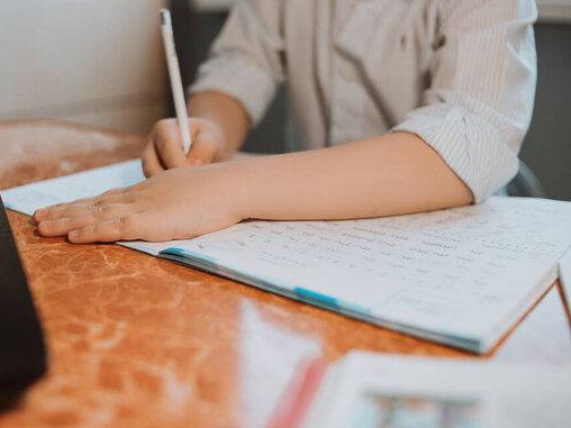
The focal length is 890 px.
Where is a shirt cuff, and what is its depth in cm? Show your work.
Location: (465, 146)
Endpoints: (417, 109), (510, 179)
Size in pixels = sqrt((510 - 417)^2 + (179 - 109)^2) = 116 px
Physical size: about 9.6 cm
Distance = focal length * physical size / size in pixels = 890 * 9.6 / 116 = 73.7 cm
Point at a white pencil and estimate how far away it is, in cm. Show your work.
Location: (175, 78)
Endpoints: (164, 8), (187, 152)
Size in pixels = sqrt((187 - 164)^2 + (152 - 8)^2) = 146 px
Physical size: about 12.4 cm
Distance = focal length * physical size / size in pixels = 890 * 12.4 / 146 = 75.6 cm
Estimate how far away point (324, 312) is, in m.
0.548
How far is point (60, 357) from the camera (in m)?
0.500
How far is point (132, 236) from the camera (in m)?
0.639
